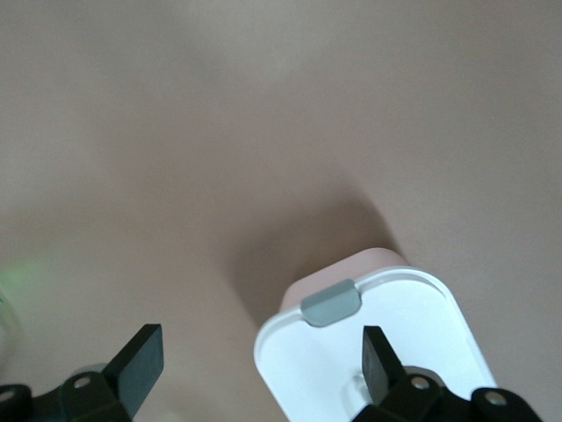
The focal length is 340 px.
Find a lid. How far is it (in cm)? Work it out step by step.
Position in the image: (307, 362)
Opposite edges: (257, 366), (467, 326)
Apparent span = sqrt((467 - 257)^2 + (366 - 326)^2) = 214 px
Actual span ≈ 23.9 cm
Distance from the camera = focal length * actual span / apparent span = 340 * 23.9 / 214 = 38.0 cm
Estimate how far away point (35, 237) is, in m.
0.55
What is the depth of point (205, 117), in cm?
47.6
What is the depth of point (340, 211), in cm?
49.4
